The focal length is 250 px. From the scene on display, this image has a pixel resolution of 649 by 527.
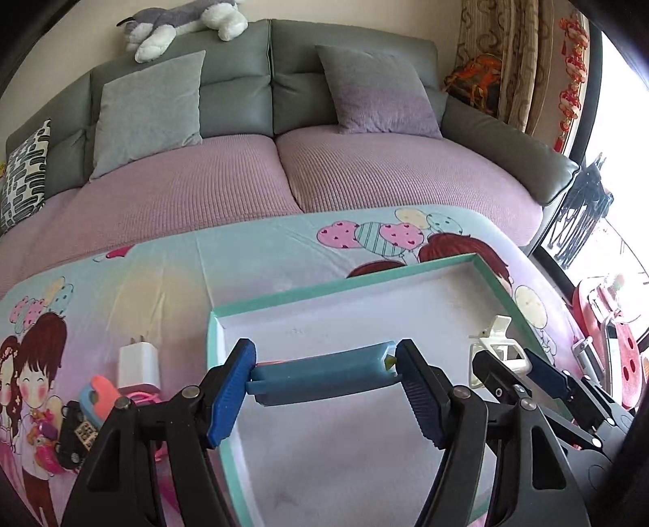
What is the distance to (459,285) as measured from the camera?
0.854 ft

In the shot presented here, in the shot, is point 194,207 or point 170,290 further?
point 194,207

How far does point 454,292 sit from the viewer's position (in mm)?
253

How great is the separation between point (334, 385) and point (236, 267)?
209mm

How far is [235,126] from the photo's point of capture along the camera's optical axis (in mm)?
681

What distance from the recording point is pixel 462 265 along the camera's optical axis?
0.261 meters

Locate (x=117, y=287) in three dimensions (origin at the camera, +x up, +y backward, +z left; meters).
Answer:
(-0.010, -0.236, 0.260)

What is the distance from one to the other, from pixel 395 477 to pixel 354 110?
0.824 metres

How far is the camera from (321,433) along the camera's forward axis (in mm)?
161

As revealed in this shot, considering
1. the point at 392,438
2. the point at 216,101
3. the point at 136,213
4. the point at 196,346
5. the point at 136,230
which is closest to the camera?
the point at 392,438

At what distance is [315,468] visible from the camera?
14.3cm

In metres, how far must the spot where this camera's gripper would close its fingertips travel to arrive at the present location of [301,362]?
0.030

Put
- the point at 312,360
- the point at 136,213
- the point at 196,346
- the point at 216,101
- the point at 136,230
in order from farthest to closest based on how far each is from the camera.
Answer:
1. the point at 216,101
2. the point at 136,213
3. the point at 136,230
4. the point at 196,346
5. the point at 312,360

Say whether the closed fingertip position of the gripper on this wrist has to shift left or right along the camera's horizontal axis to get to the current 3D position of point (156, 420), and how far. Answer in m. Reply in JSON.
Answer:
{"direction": "left", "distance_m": 0.057}

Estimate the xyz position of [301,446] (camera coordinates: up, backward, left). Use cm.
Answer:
(-12.3, -15.4, 1.6)

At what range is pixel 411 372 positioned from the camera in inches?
3.67

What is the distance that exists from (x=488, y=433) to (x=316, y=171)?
1.659 ft

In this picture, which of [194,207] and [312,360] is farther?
[194,207]

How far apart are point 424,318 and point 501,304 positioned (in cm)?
10.1

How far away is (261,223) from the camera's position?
0.333m

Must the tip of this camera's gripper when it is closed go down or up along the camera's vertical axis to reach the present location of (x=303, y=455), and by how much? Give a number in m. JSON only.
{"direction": "down", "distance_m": 0.095}

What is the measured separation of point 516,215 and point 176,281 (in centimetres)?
78.2

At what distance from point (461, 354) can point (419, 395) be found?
0.157 m

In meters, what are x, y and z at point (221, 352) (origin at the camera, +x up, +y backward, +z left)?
(-0.062, -0.193, 0.087)

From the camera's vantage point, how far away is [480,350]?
140 mm

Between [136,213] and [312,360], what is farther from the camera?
[136,213]

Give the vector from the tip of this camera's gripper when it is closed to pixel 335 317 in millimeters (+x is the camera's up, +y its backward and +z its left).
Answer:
(0, -99, -11)
